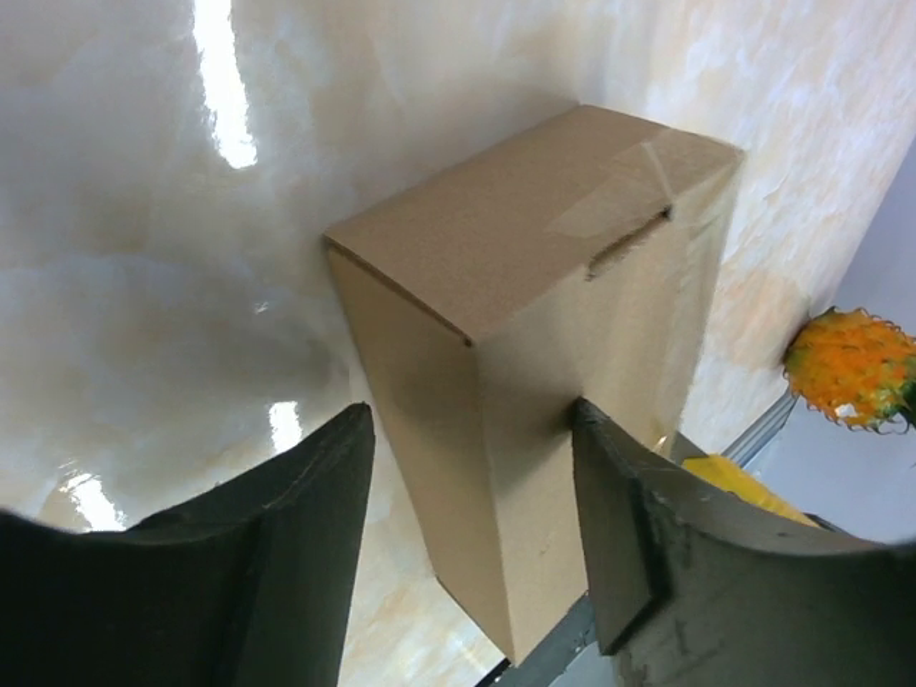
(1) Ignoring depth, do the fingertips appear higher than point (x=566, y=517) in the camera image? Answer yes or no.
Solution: Yes
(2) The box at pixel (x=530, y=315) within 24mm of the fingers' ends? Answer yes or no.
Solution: No
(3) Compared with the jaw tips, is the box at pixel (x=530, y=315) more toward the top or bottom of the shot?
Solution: Top
